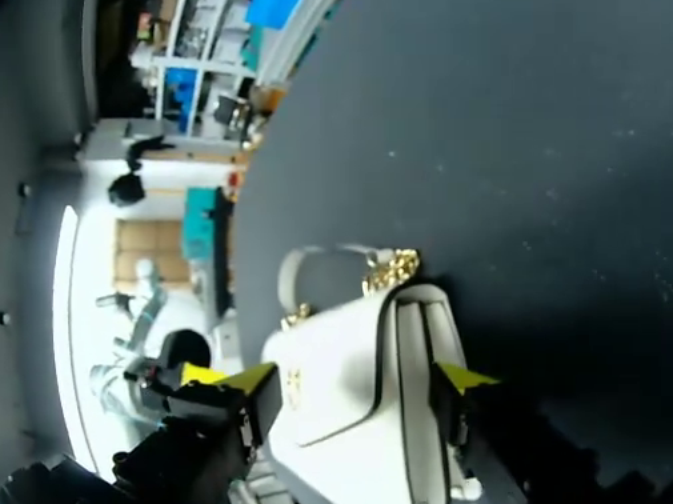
Input: Need the farther of the surface at (584,202) and the surface at (165,347) from the camera.
Output: surface at (165,347)
Input: How far apart are the surface at (433,194) and the surface at (165,347) in real space, point to point, in inches? Just the number.
Output: 13.2
Input: how far away is the surface at (289,24) from the camera in this shot
(in inches) Just the number.
Output: 22.1
Input: Guess how far the surface at (433,194) is from the lens. (in inches) Just the number.
Output: 6.1
Input: How far off is the surface at (289,24) from the surface at (584,202), in inches? Just the number.
Output: 31.0
Input: How far away from the viewer does the surface at (123,234) sit, in inches? Just the number.
Output: 103.9
Input: How far do you reckon the surface at (124,219) is from the surface at (227,174), in inches? Just the number.
Output: 57.8
